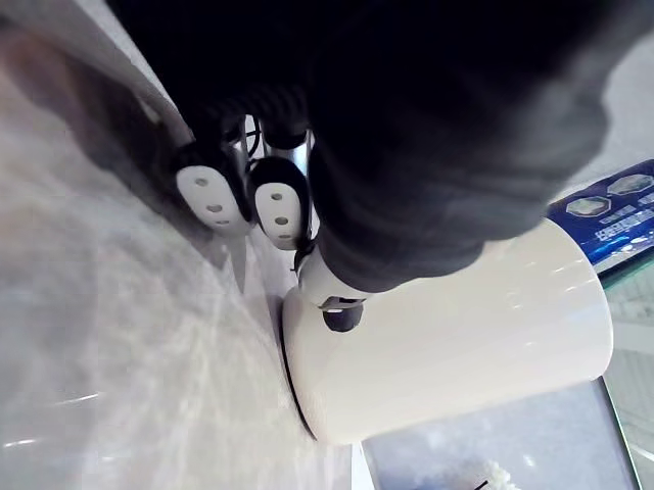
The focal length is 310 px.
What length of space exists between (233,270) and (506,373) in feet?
0.383

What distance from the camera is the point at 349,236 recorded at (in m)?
0.072

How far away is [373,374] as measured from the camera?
0.133 m

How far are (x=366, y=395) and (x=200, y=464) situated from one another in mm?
85

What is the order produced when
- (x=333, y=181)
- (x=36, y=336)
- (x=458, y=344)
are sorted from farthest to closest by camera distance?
1. (x=458, y=344)
2. (x=333, y=181)
3. (x=36, y=336)

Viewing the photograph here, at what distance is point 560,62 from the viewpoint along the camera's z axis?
3.8cm

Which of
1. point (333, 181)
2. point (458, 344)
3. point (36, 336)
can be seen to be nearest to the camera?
point (36, 336)

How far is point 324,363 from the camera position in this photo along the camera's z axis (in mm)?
137

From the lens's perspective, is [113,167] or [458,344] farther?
[458,344]

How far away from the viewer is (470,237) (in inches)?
2.52

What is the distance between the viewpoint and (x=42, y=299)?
4.2 centimetres

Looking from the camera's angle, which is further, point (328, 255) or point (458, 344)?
point (458, 344)

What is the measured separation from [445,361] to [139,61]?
137 mm

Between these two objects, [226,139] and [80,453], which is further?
[226,139]

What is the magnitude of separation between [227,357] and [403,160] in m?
0.076

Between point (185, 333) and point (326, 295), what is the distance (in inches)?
1.96

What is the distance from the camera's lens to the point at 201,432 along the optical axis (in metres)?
0.068

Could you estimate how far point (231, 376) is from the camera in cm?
9.1

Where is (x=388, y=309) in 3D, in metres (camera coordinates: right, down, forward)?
(0.024, 0.022, 0.132)

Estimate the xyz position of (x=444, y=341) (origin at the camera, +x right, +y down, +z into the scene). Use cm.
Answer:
(4.5, 3.3, 12.4)

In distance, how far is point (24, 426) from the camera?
3.6 cm

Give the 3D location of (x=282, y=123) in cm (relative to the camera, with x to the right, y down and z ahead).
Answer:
(-1.2, -3.3, 7.5)

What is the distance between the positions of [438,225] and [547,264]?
0.312 feet
